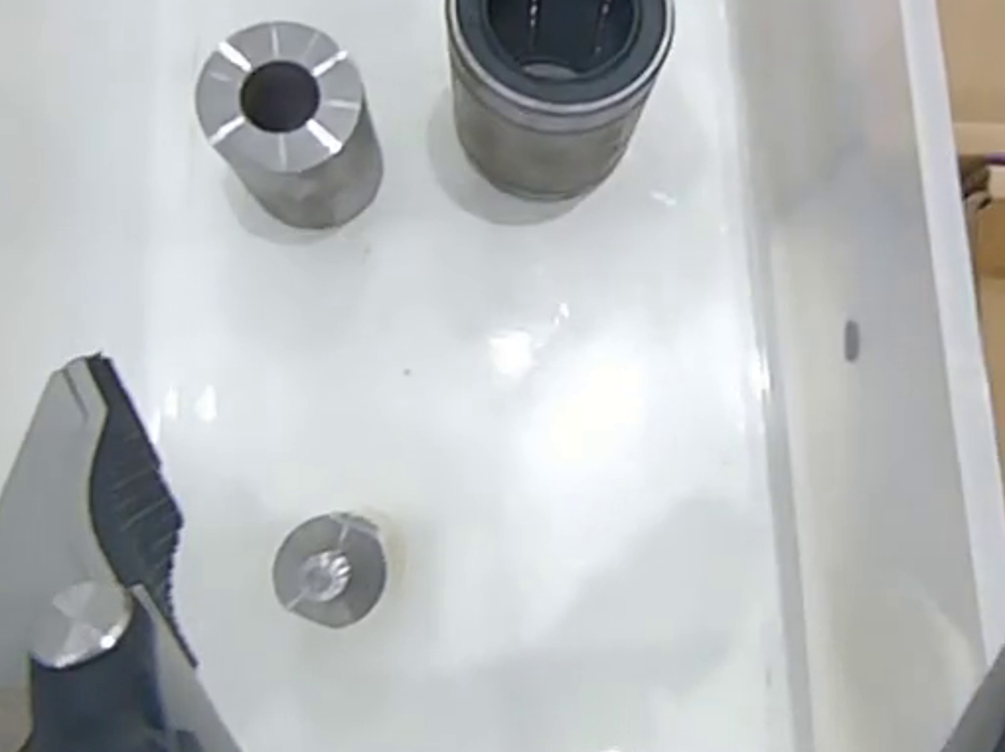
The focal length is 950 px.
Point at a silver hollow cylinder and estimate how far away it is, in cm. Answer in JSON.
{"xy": [277, 93], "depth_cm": 22.7}
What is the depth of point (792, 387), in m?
0.273
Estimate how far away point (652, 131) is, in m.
0.286
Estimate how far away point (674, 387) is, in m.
0.273
